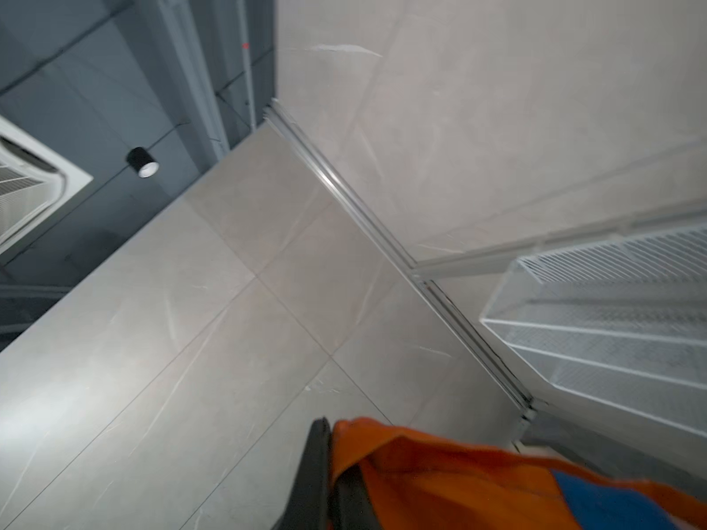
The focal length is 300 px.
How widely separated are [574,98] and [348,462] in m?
0.324

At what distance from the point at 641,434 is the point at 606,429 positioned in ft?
0.210

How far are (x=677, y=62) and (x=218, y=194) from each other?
0.684 metres

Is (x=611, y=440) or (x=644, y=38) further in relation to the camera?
(x=611, y=440)

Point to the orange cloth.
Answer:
(451,472)

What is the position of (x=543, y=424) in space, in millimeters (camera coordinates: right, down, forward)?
(421, 334, 698)

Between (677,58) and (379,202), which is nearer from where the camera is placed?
(677,58)

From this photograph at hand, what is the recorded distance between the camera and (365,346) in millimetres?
720

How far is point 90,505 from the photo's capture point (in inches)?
21.54

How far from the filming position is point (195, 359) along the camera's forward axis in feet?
2.021

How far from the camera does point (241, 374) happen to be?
0.639 metres

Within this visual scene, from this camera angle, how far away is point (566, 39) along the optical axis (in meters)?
0.242

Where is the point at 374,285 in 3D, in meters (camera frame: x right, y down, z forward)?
(0.048, 0.048, 0.738)

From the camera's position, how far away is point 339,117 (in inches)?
21.18

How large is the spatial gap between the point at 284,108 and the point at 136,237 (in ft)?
1.384

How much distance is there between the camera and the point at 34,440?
1.742ft

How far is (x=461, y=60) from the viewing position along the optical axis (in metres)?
0.311

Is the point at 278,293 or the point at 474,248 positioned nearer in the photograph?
the point at 474,248
